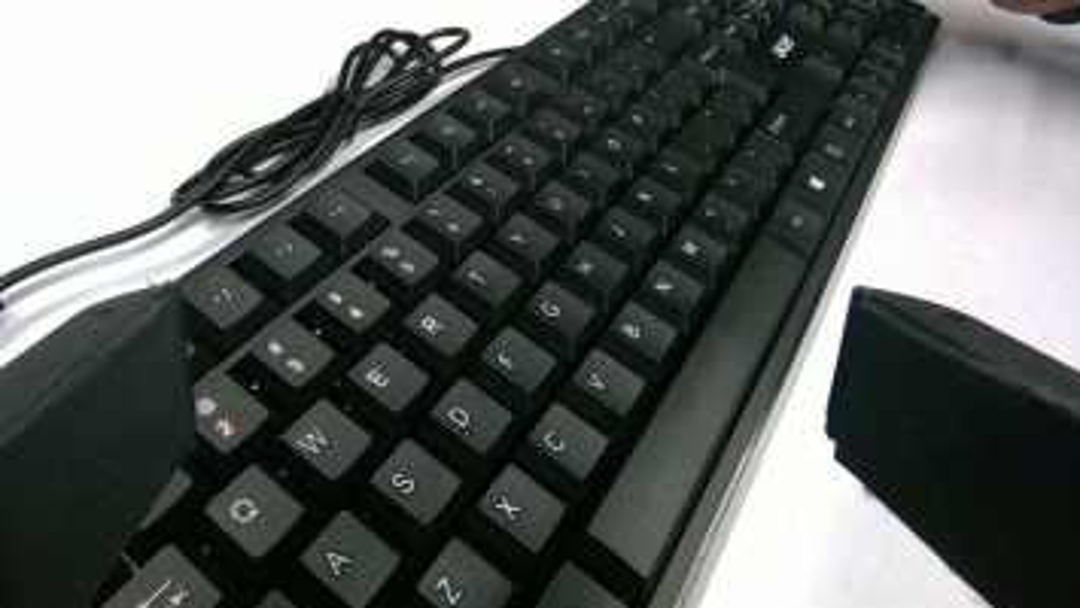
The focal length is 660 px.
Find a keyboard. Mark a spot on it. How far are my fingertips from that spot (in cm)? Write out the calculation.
Where the fingertips would meet: pixel (506, 308), depth ≈ 11.4 cm
Keyboard: pixel (497, 332), depth ≈ 16.2 cm
Forward = object depth - fingertip depth = 16.2 - 11.4 = 4.8 cm
Right of the fingertips ≈ 0.2 cm
Down from the fingertips ≈ 0.9 cm
Distance = √(forward² + right² + down²) = √(4.8² + 0.2² + 0.9²) = 4.9 cm
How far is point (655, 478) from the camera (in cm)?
14.0
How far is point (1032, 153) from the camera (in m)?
0.28
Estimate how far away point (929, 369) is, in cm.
7.0
